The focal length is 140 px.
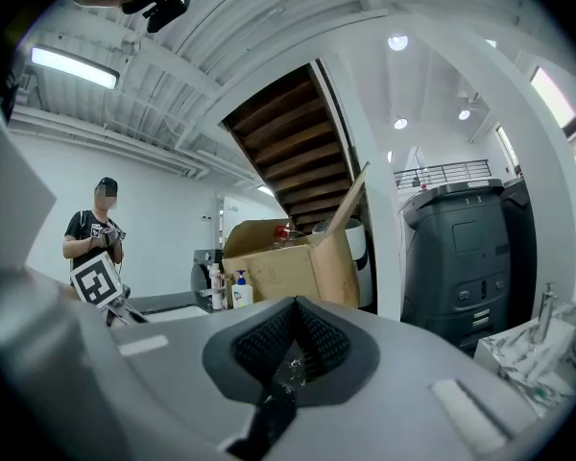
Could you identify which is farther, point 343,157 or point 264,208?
point 264,208

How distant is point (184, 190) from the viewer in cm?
229.2

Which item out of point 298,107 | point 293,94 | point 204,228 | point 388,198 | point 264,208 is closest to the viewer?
point 388,198

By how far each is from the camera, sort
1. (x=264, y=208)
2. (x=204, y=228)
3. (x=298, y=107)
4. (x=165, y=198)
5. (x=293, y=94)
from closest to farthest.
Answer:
1. (x=293, y=94)
2. (x=298, y=107)
3. (x=165, y=198)
4. (x=204, y=228)
5. (x=264, y=208)

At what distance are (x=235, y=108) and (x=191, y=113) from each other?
0.726m

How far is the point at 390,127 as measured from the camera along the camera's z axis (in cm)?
369.1

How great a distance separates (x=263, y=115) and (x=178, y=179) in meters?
1.882

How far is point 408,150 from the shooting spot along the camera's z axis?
407.2 cm

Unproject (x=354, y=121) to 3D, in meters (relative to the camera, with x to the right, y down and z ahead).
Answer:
(0.340, -0.569, 0.603)

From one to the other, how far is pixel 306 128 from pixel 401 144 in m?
4.739

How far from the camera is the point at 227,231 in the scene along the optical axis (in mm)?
2896

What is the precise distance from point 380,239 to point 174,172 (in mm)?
3036

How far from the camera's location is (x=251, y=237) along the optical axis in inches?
31.51

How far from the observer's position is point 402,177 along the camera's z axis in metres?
4.652

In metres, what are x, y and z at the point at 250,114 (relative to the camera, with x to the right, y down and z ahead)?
(-0.469, -1.375, 1.441)

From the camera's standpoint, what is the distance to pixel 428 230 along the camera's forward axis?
1.658 ft

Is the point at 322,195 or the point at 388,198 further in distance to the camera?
the point at 322,195

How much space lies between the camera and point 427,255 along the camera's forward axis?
514 millimetres

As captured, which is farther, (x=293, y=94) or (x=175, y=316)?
(x=293, y=94)

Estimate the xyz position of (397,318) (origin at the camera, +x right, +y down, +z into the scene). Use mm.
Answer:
(442, 362, 447)

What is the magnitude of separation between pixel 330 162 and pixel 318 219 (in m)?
1.023

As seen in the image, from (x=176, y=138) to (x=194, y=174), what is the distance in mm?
714

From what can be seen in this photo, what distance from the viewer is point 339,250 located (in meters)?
0.598
